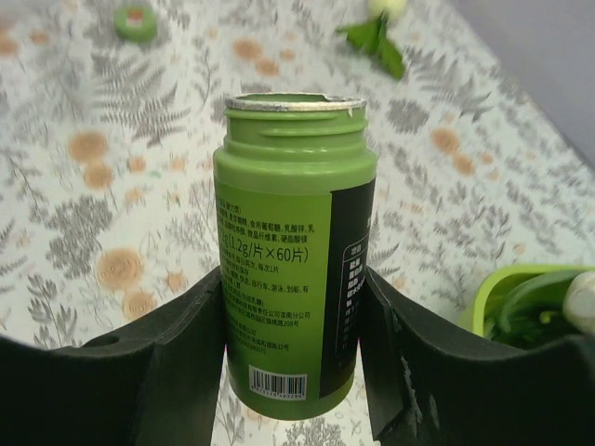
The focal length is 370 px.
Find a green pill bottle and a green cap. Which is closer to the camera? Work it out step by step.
Green pill bottle: pixel (294, 163), depth ≈ 9.0 cm
Green cap: pixel (135, 22), depth ≈ 45.8 cm
Depths: 9.0 < 45.8
Closer to the camera: green pill bottle
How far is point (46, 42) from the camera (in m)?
0.44
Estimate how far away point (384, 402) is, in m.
0.10
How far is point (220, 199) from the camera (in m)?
0.10
